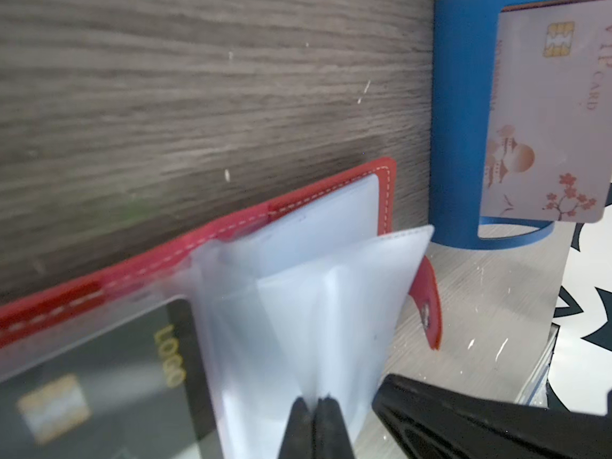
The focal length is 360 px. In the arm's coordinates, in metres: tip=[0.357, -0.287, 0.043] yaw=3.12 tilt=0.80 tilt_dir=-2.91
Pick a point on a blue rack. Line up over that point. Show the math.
Blue rack: pixel (457, 104)
Spot straight below the gripper: (264, 393)
Error right in the image ~ 0.103 m
Error up in the image ~ 0.077 m
Image right, in the arm's axes = (cos(yaw), sin(yaw)) = (cos(3.12), sin(3.12)) = (-1.000, 0.022)
Image up, in the arm's axes = (-sin(yaw), cos(yaw)) = (-0.022, -1.000)
Move = error right * image right + error up * image up = 0.103 * (-1.000, 0.022) + 0.077 * (-0.022, -1.000) = (-0.105, -0.075) m
Goal = tip + move = (0.357, -0.287) + (-0.105, -0.075) = (0.252, -0.362) m
Length of the move = sqrt((-0.105)**2 + (-0.075)**2) = 0.129 m
Lined up already (within 0.02 m)? 0.129 >= 0.02, so no
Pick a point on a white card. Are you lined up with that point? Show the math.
White card: pixel (564, 104)
Spot straight below the gripper: (264, 393)
Error right in the image ~ 0.127 m
Error up in the image ~ 0.077 m
Image right, in the arm's axes = (cos(yaw), sin(yaw)) = (cos(3.12), sin(3.12)) = (-1.000, 0.022)
Image up, in the arm's axes = (-sin(yaw), cos(yaw)) = (-0.022, -1.000)
Move = error right * image right + error up * image up = 0.127 * (-1.000, 0.022) + 0.077 * (-0.022, -1.000) = (-0.129, -0.074) m
Goal = tip + move = (0.357, -0.287) + (-0.129, -0.074) = (0.228, -0.361) m
Length of the move = sqrt((-0.129)**2 + (-0.074)**2) = 0.149 m
Lined up (within 0.02 m)? 0.149 >= 0.02, so no
